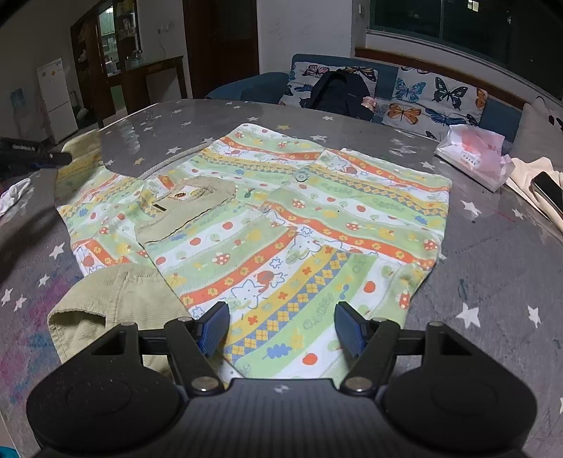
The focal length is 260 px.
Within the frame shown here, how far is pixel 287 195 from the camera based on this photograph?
0.264 metres

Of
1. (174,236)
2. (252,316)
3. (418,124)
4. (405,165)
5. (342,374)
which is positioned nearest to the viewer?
(342,374)

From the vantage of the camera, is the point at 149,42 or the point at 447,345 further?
the point at 149,42

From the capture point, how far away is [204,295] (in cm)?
17.2

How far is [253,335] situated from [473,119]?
174.0cm

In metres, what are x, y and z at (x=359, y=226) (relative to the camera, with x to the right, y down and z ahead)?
(0.070, -0.015, 0.229)

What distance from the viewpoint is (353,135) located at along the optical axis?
0.391 m

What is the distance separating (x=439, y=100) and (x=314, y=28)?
1.051 m

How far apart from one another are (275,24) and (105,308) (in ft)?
7.333

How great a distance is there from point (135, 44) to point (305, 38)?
2.395 m

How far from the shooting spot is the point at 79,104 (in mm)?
3067

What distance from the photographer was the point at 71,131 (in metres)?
2.974

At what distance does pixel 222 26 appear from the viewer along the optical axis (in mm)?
1806

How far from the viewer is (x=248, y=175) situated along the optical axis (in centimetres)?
30.2

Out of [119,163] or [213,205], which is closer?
[213,205]

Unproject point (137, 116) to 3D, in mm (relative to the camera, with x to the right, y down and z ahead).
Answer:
(-398, -348, 576)

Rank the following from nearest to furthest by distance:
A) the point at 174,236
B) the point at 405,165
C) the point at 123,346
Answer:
the point at 123,346 < the point at 174,236 < the point at 405,165

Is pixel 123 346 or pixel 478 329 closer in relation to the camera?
pixel 123 346

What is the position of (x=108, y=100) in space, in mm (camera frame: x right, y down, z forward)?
(-2860, -2352, 3117)

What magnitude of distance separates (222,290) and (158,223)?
0.106m

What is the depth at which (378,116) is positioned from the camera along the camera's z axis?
1.417m

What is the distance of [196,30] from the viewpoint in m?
1.792

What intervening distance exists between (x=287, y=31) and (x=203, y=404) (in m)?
2.233
